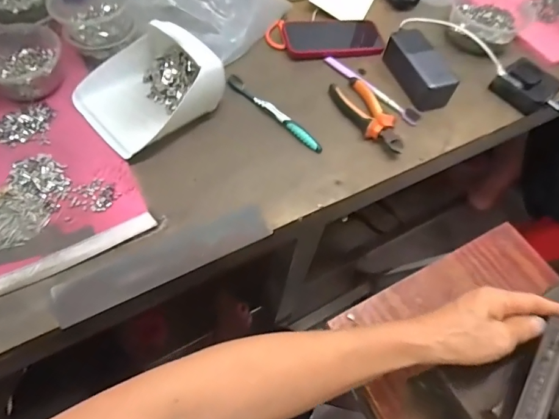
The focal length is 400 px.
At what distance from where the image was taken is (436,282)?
0.52 metres

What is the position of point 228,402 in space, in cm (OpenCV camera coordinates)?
(-3.9, 14.5, 30.8)

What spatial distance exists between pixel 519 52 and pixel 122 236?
69.3cm

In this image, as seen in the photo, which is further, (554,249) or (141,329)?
(554,249)

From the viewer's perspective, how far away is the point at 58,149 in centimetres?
51.2

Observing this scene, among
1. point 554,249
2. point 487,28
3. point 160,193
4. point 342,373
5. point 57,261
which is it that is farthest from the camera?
point 554,249

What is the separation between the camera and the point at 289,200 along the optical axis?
20.32 inches

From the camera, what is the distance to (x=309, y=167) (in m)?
0.54

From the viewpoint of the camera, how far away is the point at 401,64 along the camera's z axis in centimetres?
60.4

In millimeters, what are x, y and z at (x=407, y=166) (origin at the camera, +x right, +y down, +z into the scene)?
(178, -61, 565)

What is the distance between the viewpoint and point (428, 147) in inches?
22.71

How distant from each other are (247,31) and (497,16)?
440 mm

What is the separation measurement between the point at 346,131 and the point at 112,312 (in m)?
0.38

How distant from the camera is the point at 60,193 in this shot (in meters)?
0.48

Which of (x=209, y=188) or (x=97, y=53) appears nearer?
(x=209, y=188)

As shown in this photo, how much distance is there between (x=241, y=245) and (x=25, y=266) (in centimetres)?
24.0

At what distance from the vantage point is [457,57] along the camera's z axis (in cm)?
67.9

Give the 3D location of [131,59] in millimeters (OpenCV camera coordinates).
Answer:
(-214, -216, 561)

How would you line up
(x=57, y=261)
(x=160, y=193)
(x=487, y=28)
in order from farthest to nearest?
(x=487, y=28) > (x=160, y=193) > (x=57, y=261)

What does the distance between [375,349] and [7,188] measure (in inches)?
17.52

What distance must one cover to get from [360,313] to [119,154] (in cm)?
35.7

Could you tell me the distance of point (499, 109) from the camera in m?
0.62
